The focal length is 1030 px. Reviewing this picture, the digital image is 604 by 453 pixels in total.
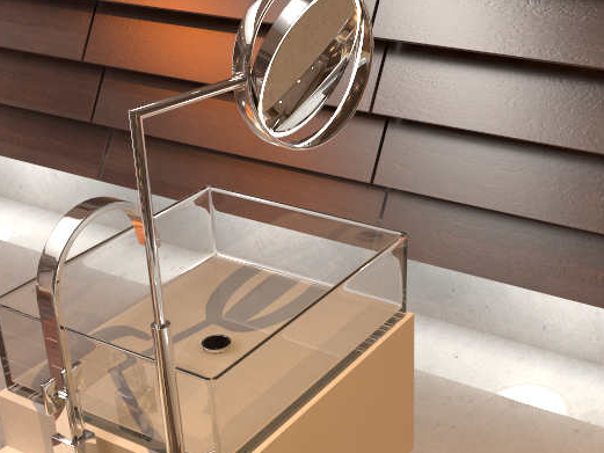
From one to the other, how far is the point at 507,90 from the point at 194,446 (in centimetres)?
147

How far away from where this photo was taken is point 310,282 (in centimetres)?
148

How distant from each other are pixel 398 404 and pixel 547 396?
1.19 metres

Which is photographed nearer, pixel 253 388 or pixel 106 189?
pixel 253 388

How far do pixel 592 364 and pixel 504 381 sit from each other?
25 centimetres

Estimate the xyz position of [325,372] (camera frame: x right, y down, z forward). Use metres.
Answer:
(0.03, 0.18, 1.25)

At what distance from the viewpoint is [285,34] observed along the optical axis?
3.21ft

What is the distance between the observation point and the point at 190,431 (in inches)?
43.5

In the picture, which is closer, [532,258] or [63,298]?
[63,298]

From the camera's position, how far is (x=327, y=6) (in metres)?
1.02

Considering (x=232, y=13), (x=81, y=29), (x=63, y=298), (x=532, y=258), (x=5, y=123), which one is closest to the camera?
(x=63, y=298)

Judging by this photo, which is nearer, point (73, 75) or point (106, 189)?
point (73, 75)

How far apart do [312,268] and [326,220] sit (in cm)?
8

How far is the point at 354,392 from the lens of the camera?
131 cm

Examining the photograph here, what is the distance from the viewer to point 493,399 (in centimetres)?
239

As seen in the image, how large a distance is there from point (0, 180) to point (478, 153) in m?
2.02

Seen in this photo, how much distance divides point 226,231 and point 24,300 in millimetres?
358

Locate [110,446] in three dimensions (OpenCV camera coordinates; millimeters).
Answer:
(-217, 251, 1182)

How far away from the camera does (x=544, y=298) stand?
2.65m

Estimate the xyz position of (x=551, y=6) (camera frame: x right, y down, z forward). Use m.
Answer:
(0.54, -0.48, 2.22)

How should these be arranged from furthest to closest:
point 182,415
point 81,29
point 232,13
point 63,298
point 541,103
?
1. point 81,29
2. point 232,13
3. point 541,103
4. point 63,298
5. point 182,415

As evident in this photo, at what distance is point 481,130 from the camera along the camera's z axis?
236 cm

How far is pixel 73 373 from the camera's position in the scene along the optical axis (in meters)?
1.12
